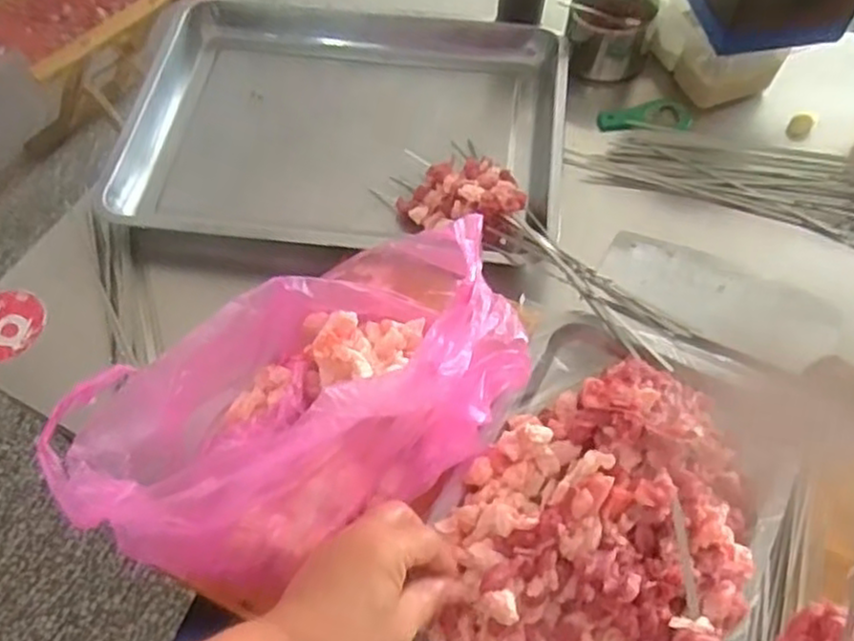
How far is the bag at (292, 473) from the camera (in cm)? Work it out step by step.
Opposite edges: (77, 526), (501, 295)
Physical size ≈ 33.5 cm
Size in pixels = √((501 - 77)² + (526 - 295)²) = 483 px
Focal length ≈ 730 px
Depth = focal length · physical size / size in pixels = 730 · 33.5 / 483 = 50.6 cm
